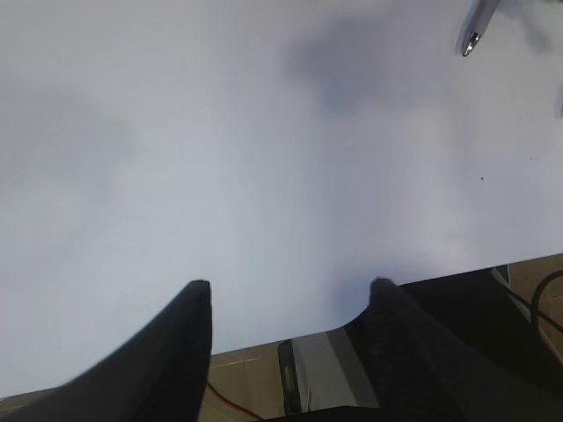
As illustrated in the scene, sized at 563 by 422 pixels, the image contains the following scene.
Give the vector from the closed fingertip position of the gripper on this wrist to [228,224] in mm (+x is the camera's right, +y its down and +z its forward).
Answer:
(-42, -11, 198)

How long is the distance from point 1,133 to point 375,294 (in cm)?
29.5

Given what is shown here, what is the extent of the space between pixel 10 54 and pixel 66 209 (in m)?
0.110

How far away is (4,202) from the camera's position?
30.5cm

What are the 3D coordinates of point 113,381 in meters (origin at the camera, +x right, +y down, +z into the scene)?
(-0.028, 0.031, 0.073)

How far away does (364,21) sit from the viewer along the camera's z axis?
309mm

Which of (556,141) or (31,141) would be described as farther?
(556,141)

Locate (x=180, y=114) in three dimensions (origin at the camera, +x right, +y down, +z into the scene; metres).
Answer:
(-0.071, -0.058, 0.307)

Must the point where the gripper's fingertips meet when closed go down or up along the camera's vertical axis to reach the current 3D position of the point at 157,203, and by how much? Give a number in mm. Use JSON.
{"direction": "up", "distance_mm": 27}

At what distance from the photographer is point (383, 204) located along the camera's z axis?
0.325 metres

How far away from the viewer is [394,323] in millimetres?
96

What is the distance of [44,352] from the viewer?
1.049ft

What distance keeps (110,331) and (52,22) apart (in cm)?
22.0

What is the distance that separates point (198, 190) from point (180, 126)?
0.047 meters

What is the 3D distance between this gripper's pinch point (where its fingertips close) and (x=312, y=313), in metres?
0.219

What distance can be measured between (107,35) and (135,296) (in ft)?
0.606

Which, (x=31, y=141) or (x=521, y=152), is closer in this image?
(x=31, y=141)

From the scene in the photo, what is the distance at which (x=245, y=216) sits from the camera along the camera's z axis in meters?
0.318

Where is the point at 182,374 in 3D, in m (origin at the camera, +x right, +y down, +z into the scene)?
(-0.021, 0.038, 0.093)

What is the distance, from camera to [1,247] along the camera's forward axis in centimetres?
30.8

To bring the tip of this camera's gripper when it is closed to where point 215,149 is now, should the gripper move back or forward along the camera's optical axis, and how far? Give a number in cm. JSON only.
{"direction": "forward", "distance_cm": 19.1}

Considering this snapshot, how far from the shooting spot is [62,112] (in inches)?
11.83

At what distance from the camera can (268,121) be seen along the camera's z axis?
0.312 meters

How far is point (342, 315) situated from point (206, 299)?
0.241m
